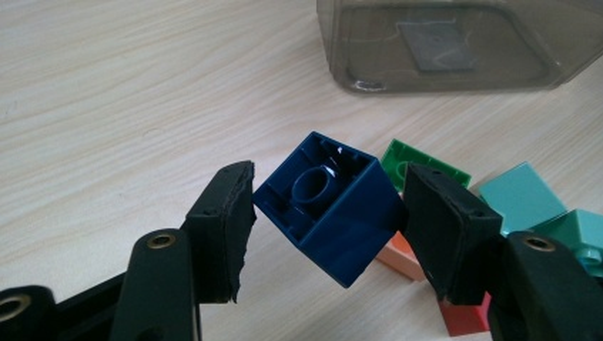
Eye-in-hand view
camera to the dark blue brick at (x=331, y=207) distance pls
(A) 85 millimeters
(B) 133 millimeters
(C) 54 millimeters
A
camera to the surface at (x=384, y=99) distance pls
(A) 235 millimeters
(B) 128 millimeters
A
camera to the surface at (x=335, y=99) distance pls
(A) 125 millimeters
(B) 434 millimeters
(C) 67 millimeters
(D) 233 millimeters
D
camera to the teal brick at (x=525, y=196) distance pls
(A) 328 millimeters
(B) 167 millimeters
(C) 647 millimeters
B
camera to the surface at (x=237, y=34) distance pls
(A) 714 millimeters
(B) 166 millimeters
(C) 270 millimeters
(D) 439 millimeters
C
